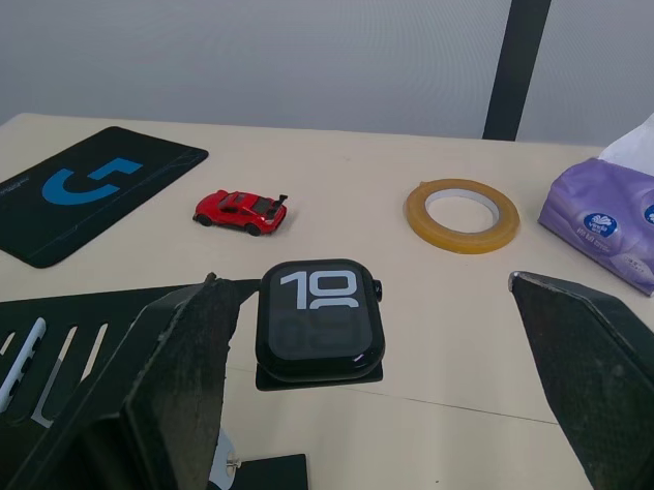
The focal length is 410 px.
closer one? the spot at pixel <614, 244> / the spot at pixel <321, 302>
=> The spot at pixel <321, 302> is nearer the lens.
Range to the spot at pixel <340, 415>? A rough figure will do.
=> I'd estimate 283 mm.
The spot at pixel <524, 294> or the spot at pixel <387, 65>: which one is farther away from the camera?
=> The spot at pixel <387, 65>, I'd say.
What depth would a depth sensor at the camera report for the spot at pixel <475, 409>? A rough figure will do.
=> It's about 281 mm away.
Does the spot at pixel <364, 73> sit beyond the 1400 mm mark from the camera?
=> No.
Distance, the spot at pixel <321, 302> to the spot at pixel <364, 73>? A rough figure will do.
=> roughly 629 mm
